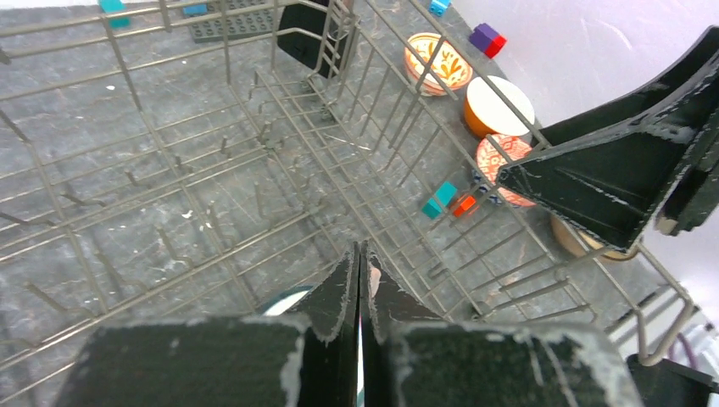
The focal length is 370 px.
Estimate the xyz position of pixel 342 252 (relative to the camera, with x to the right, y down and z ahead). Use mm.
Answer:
(-28, 58, 452)

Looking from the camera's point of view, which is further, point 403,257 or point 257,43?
point 257,43

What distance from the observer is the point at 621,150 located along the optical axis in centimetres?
17.7

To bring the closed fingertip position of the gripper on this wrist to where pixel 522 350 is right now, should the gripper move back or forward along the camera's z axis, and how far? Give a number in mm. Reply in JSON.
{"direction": "back", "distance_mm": 116}

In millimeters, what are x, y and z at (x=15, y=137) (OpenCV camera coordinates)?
(-386, -74, 402)

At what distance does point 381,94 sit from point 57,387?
52.0 cm

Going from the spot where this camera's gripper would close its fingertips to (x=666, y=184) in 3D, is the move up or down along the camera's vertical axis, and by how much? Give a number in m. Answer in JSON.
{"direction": "up", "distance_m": 0.028}

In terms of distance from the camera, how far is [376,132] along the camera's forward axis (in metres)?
0.547

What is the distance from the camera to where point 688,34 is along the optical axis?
482 millimetres

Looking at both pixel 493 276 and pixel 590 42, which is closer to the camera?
pixel 493 276

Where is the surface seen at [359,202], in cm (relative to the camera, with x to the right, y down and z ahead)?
(-0.7, -0.3, 48.8)

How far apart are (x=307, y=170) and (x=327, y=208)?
5.9cm

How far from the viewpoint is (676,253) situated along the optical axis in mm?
577

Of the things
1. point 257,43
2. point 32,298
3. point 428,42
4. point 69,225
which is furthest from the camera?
point 428,42

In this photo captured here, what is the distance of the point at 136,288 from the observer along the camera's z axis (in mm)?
371

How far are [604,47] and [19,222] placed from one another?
2.612 ft

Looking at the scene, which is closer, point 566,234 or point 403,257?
point 403,257

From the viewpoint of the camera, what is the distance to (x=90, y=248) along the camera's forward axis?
1.231ft

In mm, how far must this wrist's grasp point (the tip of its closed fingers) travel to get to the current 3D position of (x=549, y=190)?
125

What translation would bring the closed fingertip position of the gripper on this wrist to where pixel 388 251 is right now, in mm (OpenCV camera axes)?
(32, 41, 319)

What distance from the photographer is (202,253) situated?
1.324ft

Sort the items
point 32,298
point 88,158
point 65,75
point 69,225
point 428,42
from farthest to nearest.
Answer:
point 428,42 > point 65,75 > point 88,158 > point 69,225 > point 32,298

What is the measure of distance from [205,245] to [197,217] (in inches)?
1.42

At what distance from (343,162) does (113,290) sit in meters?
0.303

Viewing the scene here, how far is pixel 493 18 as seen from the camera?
0.717m

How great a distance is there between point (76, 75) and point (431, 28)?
0.571 metres

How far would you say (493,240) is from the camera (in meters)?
0.522
